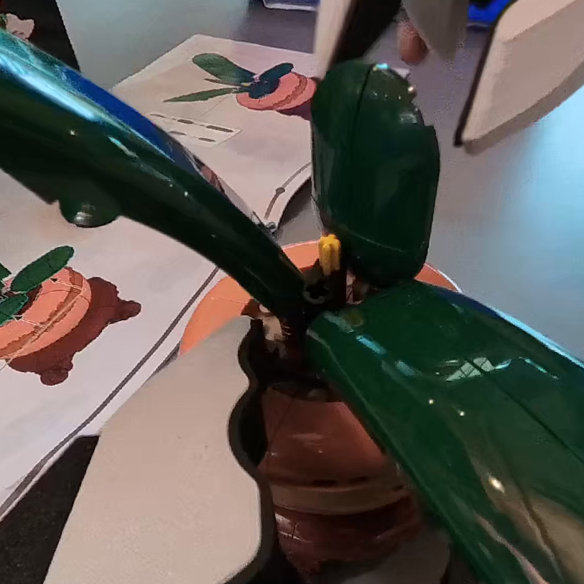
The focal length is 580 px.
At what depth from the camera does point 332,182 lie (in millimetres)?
114

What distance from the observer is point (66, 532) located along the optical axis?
7.7 centimetres

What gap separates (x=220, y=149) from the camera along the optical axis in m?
0.362

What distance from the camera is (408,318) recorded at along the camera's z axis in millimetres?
98

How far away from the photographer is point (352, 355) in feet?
0.310

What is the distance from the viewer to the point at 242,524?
75mm

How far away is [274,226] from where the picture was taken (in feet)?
0.981

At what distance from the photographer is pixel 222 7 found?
21.08 inches
